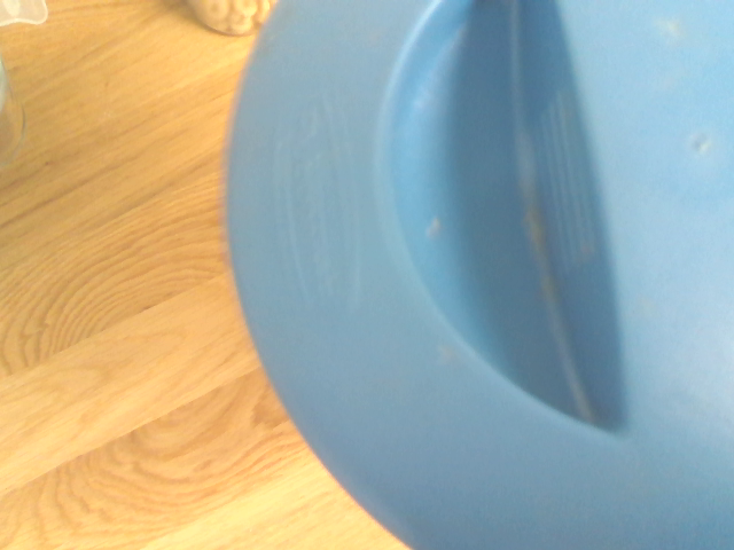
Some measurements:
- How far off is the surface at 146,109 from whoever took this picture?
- 37 cm
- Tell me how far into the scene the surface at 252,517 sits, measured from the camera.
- 32 cm
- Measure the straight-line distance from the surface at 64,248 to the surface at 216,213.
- 8 cm
